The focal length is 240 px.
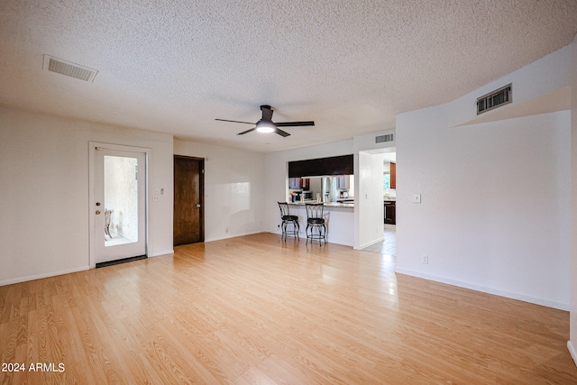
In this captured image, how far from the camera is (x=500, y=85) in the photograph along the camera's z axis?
2545mm

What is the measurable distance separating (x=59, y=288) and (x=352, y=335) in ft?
12.3

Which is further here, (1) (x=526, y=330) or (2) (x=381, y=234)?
(2) (x=381, y=234)

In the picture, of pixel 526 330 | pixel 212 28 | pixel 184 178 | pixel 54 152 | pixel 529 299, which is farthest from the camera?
pixel 184 178

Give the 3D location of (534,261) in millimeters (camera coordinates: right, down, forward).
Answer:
(2766, 772, 2717)

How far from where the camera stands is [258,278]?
3602 mm

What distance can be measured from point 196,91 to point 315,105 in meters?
1.53

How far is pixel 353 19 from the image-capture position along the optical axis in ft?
5.42

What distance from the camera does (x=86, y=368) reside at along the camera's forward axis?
5.83 feet

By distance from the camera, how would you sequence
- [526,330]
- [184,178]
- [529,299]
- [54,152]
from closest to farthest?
[526,330] < [529,299] < [54,152] < [184,178]

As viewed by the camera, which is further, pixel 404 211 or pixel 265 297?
pixel 404 211

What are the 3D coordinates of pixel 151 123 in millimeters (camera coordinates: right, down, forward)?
(-2355, -1189, 4133)

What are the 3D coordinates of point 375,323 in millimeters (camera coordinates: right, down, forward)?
(854, 1284, 2369)

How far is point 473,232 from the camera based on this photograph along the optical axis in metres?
3.13

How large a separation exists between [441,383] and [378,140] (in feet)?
13.4

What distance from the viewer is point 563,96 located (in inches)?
85.7

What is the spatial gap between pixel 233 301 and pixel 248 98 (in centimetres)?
249

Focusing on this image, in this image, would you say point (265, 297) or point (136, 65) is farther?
point (265, 297)

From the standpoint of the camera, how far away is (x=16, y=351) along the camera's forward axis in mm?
1956

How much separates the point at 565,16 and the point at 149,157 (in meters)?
5.55

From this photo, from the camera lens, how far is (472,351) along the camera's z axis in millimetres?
1943

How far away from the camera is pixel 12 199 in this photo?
3.40 meters

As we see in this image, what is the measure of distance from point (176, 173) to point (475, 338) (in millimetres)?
5859
